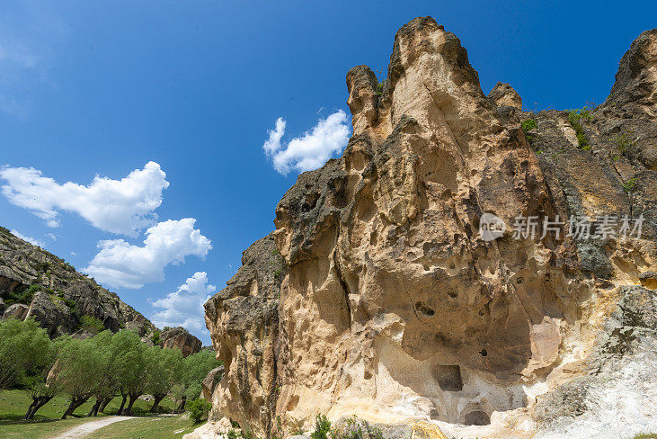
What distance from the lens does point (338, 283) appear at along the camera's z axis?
50.0ft

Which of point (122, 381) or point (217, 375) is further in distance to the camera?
point (122, 381)

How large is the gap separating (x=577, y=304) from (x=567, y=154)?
23.0 ft

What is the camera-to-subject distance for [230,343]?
19.7 meters

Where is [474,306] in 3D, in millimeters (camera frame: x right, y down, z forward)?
(4952, 2943, 12042)

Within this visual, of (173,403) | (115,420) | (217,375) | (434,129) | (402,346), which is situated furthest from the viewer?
(173,403)

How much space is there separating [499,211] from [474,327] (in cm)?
441

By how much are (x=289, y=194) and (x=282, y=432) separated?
1194 centimetres

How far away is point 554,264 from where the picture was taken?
42.7 feet

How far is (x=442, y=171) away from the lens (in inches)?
553

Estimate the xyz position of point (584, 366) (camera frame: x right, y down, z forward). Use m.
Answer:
(7.88, 4.53, 11.00)

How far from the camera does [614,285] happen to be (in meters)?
12.7

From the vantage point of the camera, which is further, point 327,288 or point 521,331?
point 327,288

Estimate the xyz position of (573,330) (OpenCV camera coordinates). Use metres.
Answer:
(8.42, 3.82, 12.29)

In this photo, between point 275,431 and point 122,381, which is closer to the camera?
point 275,431

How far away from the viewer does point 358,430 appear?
10113mm

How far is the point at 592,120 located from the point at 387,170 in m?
15.3

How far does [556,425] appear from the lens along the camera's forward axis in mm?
9314

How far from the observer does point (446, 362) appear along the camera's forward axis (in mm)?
12320

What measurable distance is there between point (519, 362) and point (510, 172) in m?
6.99

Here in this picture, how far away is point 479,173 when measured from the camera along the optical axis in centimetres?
1438

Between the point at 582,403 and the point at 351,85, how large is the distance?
60.7 feet

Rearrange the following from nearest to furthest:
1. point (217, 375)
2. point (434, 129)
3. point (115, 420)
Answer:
point (434, 129), point (217, 375), point (115, 420)
